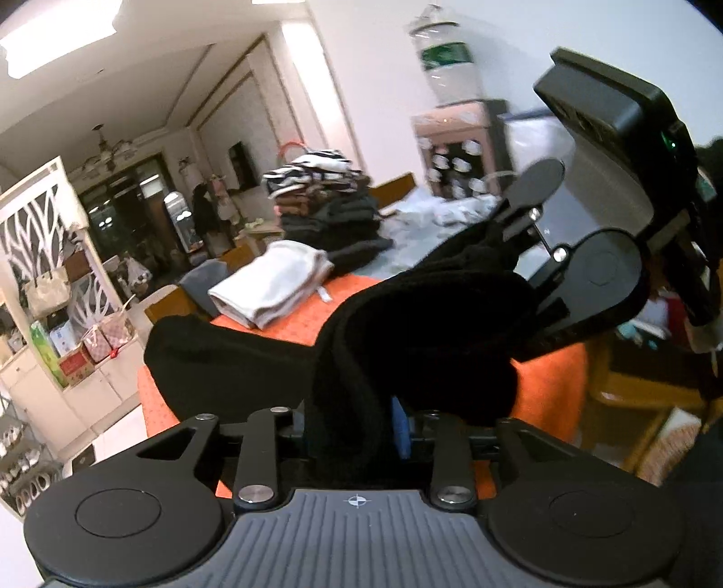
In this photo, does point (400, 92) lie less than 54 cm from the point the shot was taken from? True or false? False.
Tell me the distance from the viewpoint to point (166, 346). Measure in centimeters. Estimated at 71.1 cm.
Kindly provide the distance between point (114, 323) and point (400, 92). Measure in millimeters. I'd say 2334 mm.
